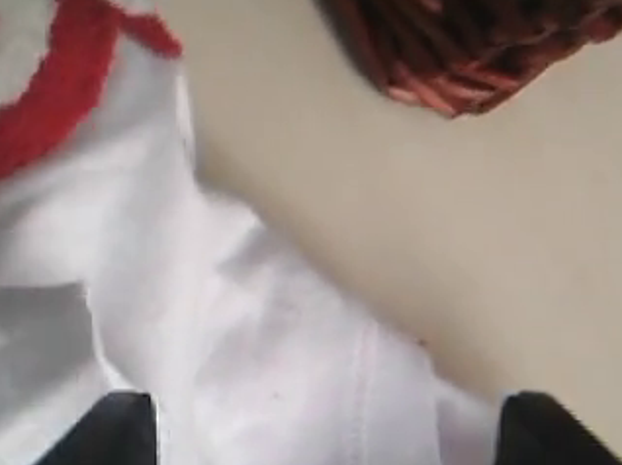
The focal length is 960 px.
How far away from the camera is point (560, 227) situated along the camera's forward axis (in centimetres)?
29.7

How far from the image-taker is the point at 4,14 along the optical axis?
17.9 centimetres

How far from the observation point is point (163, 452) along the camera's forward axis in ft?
0.682

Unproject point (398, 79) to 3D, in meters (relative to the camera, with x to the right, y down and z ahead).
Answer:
(0.024, -0.043, 0.267)

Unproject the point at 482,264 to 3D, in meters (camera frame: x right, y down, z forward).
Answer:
(0.050, 0.009, 0.282)

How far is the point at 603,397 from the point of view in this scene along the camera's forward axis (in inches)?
11.38

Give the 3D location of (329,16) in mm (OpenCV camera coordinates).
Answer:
(5, -63, 277)

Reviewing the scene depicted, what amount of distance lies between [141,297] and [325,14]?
4.68 inches

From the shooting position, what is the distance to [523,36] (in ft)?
0.775

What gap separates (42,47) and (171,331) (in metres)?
0.062

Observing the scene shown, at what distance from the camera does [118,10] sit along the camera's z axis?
0.622 feet

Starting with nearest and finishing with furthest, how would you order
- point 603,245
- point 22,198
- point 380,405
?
point 22,198
point 380,405
point 603,245

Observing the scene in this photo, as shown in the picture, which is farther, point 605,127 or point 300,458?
point 605,127

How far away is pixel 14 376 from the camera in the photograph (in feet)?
0.582

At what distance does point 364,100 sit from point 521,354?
3.41 inches

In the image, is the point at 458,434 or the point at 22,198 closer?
the point at 22,198

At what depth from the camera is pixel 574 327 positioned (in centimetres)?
29.1

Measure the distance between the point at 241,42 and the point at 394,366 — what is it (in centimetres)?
10.0

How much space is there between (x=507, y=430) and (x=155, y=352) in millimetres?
104

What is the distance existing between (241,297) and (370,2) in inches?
3.86

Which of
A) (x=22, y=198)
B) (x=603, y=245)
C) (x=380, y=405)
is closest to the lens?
(x=22, y=198)

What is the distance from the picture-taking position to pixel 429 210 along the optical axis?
279 mm

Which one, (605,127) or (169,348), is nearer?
(169,348)
